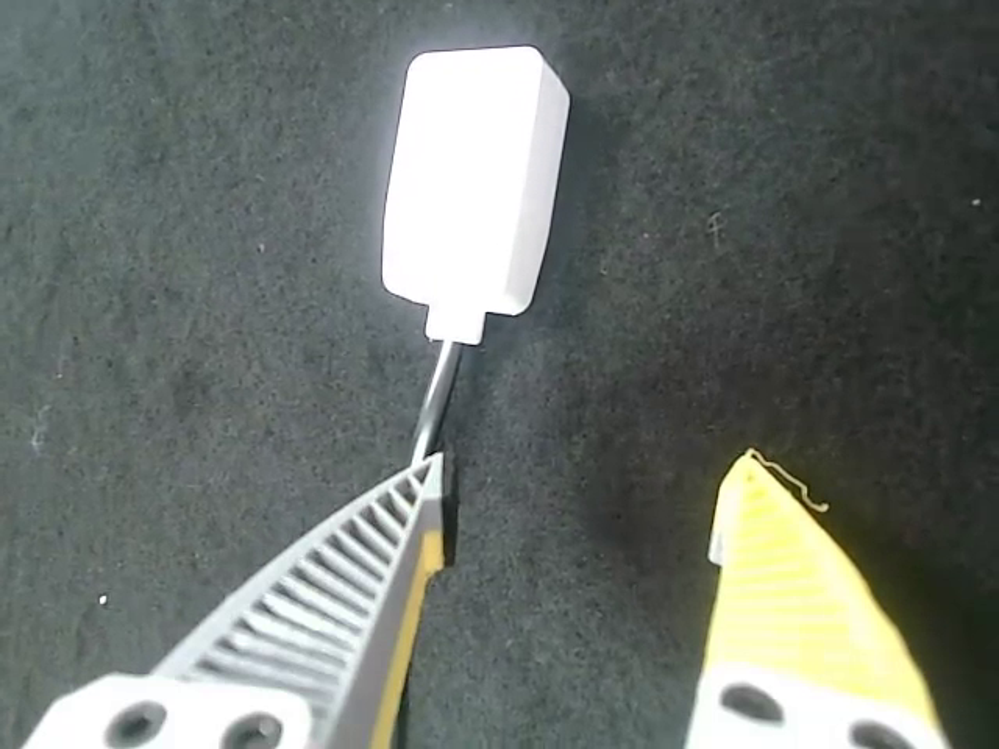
<question>Guess the length of the white corded block at (473, 178).</question>
<answer>57 mm</answer>
<question>In the real world, how wide is the white corded block at (473, 178)?</question>
<answer>34 mm</answer>
